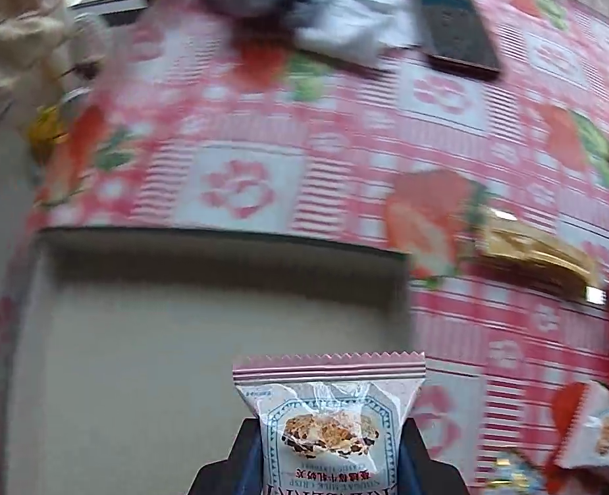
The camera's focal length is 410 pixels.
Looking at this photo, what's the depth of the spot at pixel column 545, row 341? 0.24 m
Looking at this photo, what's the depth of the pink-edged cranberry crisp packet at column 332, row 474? 0.09 m
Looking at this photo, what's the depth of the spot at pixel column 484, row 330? 0.24 m
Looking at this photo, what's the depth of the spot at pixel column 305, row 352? 0.23 m
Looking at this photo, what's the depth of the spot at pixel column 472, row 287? 0.25 m
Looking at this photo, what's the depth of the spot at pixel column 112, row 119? 0.31 m
